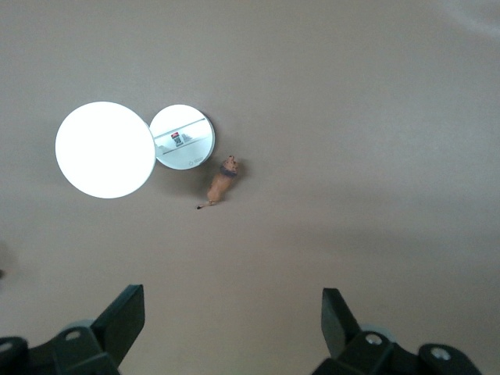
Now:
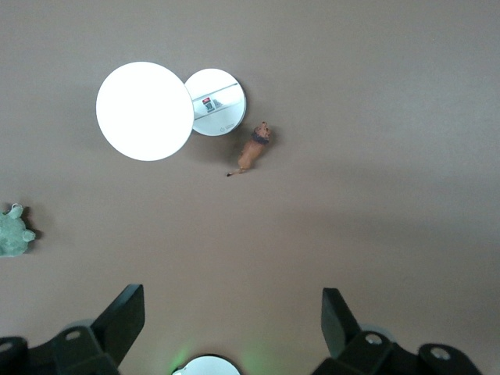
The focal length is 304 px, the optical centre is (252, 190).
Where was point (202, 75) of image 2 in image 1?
[171, 110]
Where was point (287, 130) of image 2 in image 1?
[255, 163]
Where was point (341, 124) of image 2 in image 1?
[308, 156]
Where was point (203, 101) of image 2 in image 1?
[172, 136]
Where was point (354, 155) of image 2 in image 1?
[322, 185]
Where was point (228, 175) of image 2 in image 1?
[198, 208]
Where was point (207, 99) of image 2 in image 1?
[175, 134]
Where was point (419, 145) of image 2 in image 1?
[383, 175]
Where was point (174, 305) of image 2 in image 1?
[145, 345]
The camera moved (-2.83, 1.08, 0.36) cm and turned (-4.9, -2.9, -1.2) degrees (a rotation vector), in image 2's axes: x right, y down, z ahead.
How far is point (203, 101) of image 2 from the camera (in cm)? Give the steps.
Same point in image 1: (172, 136)
Lens distortion: small
Without the rotation = (172, 136) rotated by (4.9, 2.9, 1.2) degrees = (188, 108)
Parallax in x = 188 - 203 = -15 px
Pixels from centre = 188 - 252 = -64 px
Depth = (focal length * move right - pixels from centre * move ahead) / parallax = (304 * (-2.83) - (-64) * 0.36) / (-15) = (-860.32 - (-23.04)) / (-15) = -837.28 / (-15) = 55.8 cm
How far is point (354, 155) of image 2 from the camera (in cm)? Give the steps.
Same point in image 1: (322, 185)
Lens distortion: small
Without the rotation = (322, 185) rotated by (4.9, 2.9, 1.2) degrees = (339, 160)
Parallax in x = 339 - 354 = -15 px
Pixels from centre = 339 - 252 = 87 px
Depth = (focal length * move right - pixels from centre * move ahead) / parallax = (304 * (-2.83) - 87 * 0.36) / (-15) = (-860.32 - 31.32) / (-15) = -891.64 / (-15) = 59.4 cm
